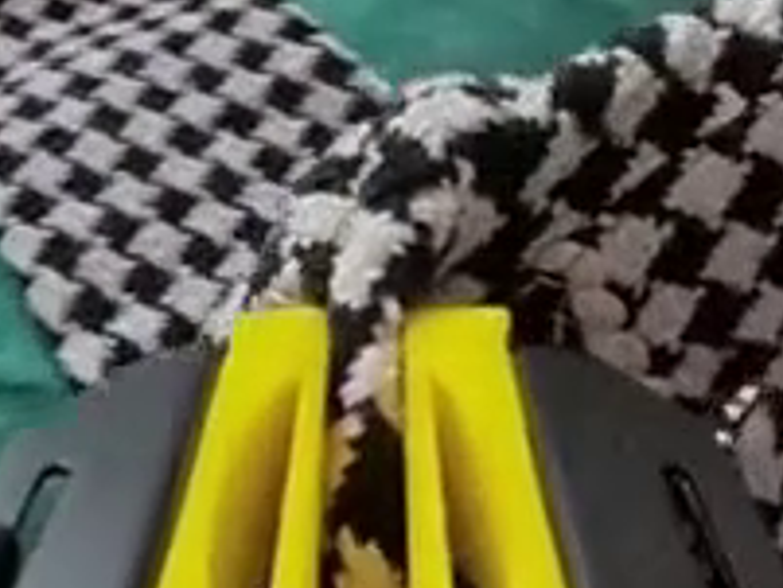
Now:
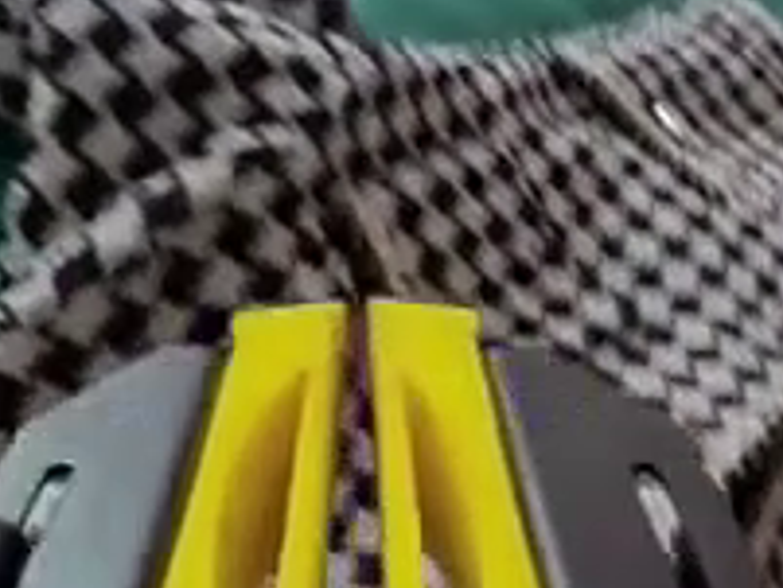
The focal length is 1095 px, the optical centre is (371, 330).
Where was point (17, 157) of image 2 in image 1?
hidden
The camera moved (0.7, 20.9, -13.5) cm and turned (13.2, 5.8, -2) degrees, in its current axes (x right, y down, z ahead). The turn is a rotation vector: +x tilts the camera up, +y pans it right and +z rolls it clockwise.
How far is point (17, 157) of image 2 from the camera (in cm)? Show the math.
In image 1: hidden, so can't triangulate
Depth ≈ 45.1 cm
